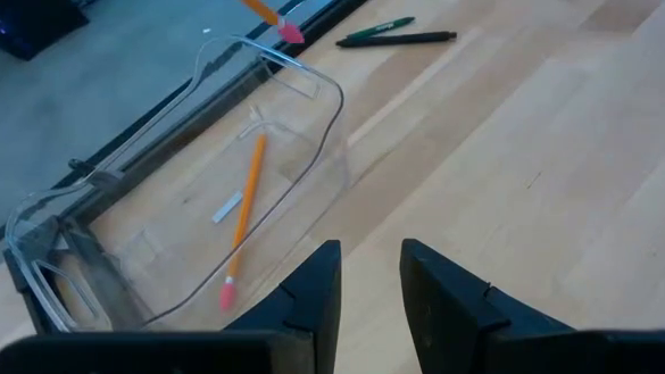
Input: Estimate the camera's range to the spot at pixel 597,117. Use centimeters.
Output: 35.1 centimeters
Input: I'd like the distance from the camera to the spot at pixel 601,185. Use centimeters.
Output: 31.8 centimeters
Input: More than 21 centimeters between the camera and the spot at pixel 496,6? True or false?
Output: True
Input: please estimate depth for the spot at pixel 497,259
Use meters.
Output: 0.304 meters
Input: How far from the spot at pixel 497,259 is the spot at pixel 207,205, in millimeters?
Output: 289 millimeters
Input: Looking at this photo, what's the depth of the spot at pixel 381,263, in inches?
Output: 12.7 inches
